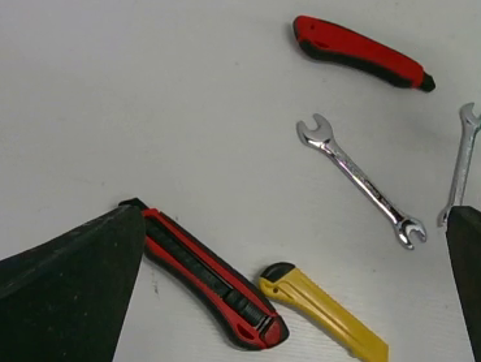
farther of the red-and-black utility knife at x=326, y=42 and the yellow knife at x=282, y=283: the red-and-black utility knife
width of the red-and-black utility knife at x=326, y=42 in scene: 30 mm
